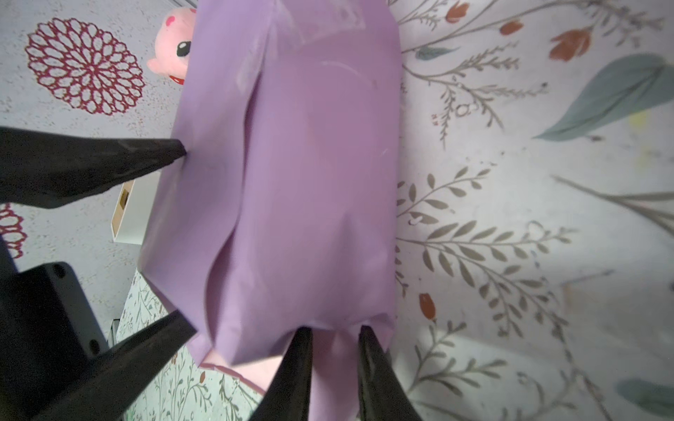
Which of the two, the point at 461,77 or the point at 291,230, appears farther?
the point at 461,77

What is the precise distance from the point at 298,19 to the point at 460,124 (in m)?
0.077

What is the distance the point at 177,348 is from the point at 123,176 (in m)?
0.077

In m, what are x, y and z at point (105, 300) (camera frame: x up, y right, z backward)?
(-0.205, -0.523, -0.535)

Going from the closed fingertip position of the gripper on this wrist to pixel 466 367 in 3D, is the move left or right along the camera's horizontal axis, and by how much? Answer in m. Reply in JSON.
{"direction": "right", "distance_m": 0.048}

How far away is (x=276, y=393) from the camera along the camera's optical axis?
62mm

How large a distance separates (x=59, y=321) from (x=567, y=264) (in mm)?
212

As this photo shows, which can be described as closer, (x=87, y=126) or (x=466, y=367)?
(x=466, y=367)

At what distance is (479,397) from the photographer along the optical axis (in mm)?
80

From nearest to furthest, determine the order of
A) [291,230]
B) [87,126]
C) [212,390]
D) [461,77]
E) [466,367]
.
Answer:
[291,230] < [466,367] < [461,77] < [212,390] < [87,126]

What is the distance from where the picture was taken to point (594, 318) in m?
0.067

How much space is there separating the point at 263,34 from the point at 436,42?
9.5cm

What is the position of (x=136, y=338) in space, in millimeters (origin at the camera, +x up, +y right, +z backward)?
(-54, -85, -101)

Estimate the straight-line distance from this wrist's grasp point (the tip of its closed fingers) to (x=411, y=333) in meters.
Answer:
0.034

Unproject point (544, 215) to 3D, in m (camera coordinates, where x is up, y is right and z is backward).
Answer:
(-0.003, 0.071, -0.080)

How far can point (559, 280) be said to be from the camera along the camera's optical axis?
0.074m

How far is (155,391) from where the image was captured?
276mm

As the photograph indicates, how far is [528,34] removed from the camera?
9.5cm

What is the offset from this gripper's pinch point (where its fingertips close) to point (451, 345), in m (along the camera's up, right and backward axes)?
(0.001, 0.045, 0.005)

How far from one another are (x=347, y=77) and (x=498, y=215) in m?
0.074

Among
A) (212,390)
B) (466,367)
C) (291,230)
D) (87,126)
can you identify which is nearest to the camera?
(291,230)

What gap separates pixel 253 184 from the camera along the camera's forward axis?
2.43 inches

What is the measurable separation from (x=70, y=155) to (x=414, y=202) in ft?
0.459

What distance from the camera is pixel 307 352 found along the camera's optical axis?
0.078 metres

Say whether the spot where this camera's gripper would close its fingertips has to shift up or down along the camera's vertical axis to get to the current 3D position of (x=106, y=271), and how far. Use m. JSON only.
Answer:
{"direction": "down", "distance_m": 0.090}

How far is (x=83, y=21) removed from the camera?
0.479m

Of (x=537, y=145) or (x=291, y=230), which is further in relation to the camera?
(x=537, y=145)
